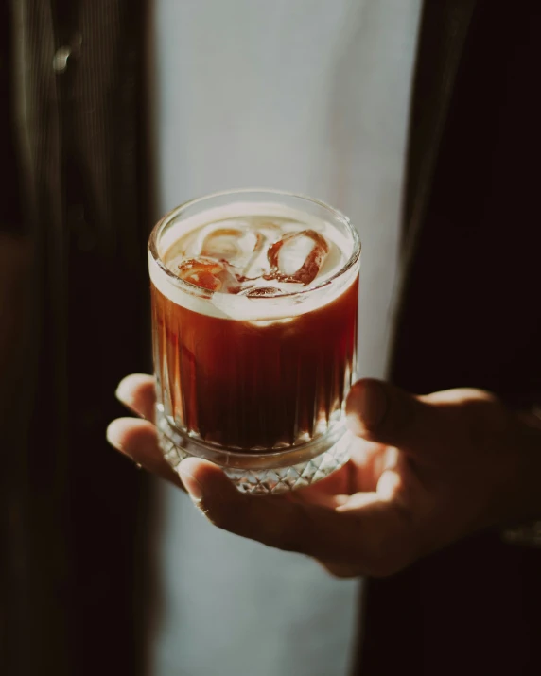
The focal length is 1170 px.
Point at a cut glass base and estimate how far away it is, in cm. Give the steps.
Pixel: (262, 463)
Edges: (162, 448), (340, 467)
Apparent size = sqrt((340 - 162)^2 + (467 - 448)^2) = 179 px
True size: about 7.3 cm
Depth = focal length * true size / apparent size = 1170 * 7.3 / 179 = 47.7 cm
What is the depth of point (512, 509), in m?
0.551
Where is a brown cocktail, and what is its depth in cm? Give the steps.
Pixel: (254, 336)
Edges: (249, 191), (263, 489)
Apparent size = sqrt((263 - 249)^2 + (489 - 191)^2) = 298 px
True size: about 11.8 cm
Depth = focal length * true size / apparent size = 1170 * 11.8 / 298 = 46.3 cm
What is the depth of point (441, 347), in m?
0.614
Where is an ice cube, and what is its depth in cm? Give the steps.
Pixel: (297, 256)
Edges: (264, 277), (325, 239)
Apparent size = sqrt((325 - 264)^2 + (277 - 239)^2) = 72 px
True size: about 2.9 cm
Depth = focal length * true size / apparent size = 1170 * 2.9 / 72 = 47.1 cm
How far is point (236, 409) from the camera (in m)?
0.458
